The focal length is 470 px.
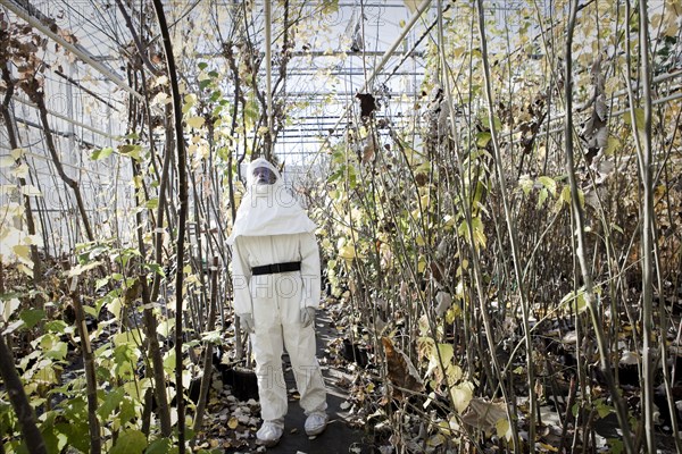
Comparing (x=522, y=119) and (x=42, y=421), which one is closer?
(x=42, y=421)

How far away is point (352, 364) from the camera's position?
3281 millimetres

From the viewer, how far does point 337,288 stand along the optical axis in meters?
5.16

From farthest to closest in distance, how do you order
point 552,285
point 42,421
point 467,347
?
point 552,285
point 467,347
point 42,421

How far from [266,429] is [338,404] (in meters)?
0.63

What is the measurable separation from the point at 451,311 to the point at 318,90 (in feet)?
14.4

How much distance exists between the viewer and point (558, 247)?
3.07m

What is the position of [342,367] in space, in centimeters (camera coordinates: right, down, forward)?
(1, 111, 367)

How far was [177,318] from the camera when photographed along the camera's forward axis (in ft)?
3.26

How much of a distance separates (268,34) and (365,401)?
219 centimetres

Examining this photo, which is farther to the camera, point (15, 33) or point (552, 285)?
point (552, 285)

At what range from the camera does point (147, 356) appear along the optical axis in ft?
4.91

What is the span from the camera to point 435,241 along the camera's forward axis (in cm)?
199

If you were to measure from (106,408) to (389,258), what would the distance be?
156cm

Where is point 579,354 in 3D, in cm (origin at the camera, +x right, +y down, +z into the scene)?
(64, 35, 126)

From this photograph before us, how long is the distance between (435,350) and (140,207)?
104cm

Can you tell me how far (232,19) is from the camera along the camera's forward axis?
9.89 feet

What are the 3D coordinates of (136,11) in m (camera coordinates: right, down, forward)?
(-0.96, -1.02, 2.20)

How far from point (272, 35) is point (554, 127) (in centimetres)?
213

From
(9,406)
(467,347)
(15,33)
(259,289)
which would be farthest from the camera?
(259,289)

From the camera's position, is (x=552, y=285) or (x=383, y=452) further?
(x=552, y=285)

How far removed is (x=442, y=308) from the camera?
1.35 metres

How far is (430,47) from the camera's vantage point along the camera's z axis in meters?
2.79
